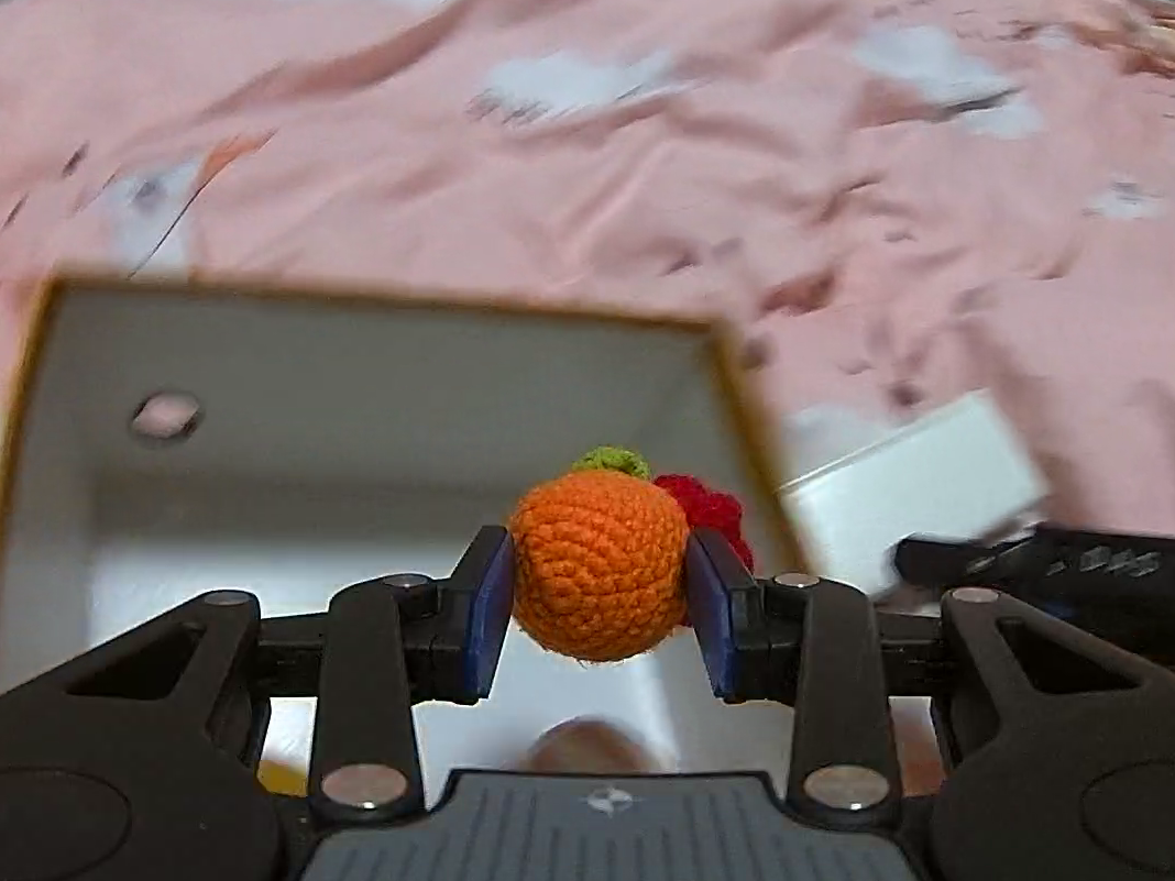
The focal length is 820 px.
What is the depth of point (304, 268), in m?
0.356
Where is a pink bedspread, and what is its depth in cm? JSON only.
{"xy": [382, 50], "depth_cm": 48.5}
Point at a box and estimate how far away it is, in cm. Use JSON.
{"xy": [277, 442], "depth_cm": 24.9}
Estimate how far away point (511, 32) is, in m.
0.529
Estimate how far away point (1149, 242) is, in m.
0.560
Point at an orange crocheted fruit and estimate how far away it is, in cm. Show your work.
Pixel: (595, 537)
Opposite edges: (599, 470), (599, 661)
Size in pixels = 661 - 470 = 191 px
Physical size ≈ 3.2 cm
Distance from the camera = focal length * physical size / size in pixels = 820 * 3.2 / 191 = 13.7 cm
